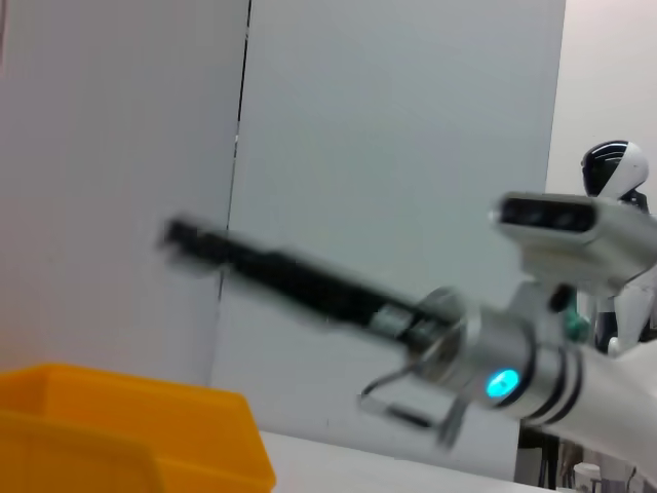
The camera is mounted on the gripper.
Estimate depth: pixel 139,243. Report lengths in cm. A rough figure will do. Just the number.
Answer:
66
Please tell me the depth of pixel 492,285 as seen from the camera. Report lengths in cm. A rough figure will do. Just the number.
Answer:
75
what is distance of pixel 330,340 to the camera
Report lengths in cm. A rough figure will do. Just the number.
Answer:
80
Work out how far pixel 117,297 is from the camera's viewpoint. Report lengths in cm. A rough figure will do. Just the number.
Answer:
63
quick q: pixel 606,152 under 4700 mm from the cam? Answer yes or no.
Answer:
yes
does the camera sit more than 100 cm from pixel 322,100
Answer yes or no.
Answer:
no
